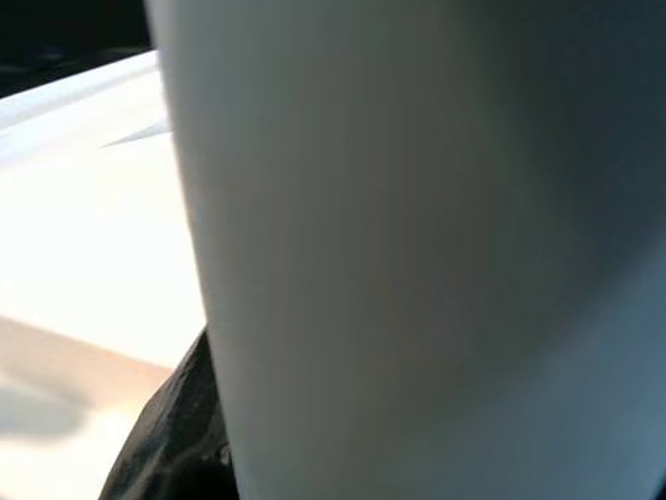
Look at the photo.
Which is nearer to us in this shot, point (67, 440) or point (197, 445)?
point (197, 445)
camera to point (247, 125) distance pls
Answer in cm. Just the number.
4.9
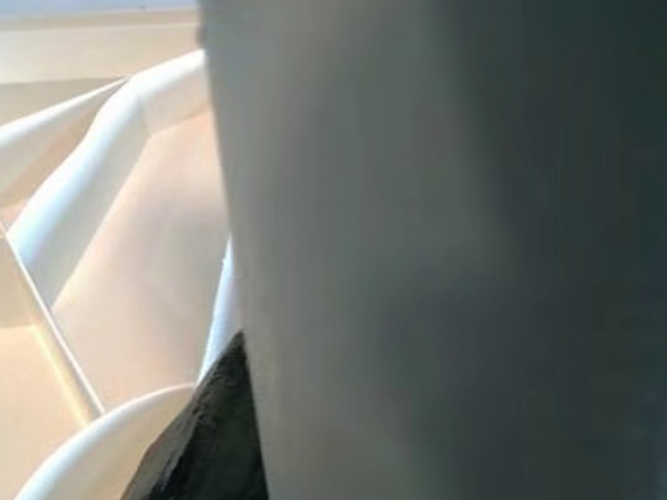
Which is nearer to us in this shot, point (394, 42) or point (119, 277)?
point (394, 42)
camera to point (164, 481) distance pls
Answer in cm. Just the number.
6.5
